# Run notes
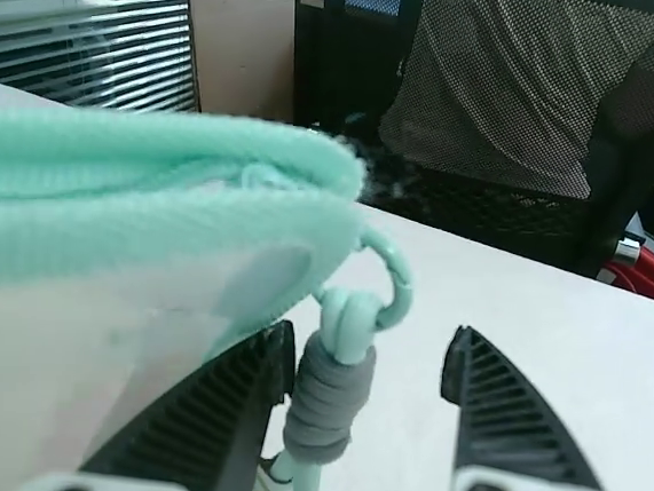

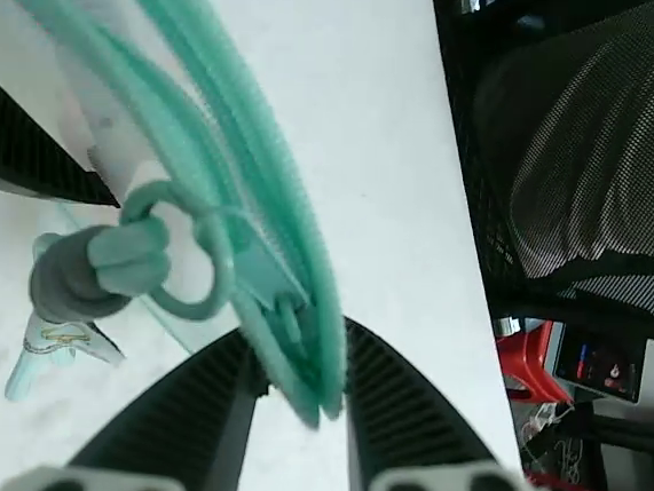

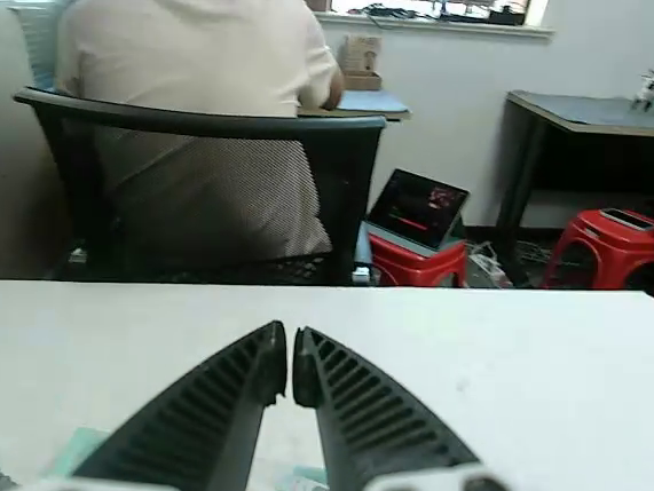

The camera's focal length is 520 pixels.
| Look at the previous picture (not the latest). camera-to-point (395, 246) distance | 18.6 inches. |
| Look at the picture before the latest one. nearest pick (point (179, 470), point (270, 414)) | Point (179, 470). |
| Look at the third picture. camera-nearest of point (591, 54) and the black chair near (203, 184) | The black chair near (203, 184). |
